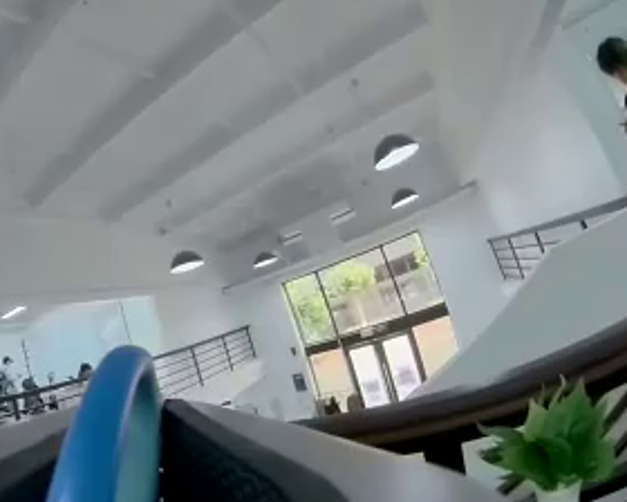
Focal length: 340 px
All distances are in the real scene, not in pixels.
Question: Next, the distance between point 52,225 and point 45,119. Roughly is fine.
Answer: 2.2 metres

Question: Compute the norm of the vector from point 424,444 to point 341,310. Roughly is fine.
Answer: 7.3 metres

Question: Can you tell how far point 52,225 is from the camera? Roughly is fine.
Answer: 4.1 metres

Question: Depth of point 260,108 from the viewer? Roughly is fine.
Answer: 4.3 metres

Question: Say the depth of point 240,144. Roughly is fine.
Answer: 4.7 metres

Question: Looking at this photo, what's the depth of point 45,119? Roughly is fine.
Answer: 2.6 metres

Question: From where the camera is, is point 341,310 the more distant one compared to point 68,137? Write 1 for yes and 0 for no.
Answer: 1

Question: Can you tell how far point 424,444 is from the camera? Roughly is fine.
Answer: 0.5 metres

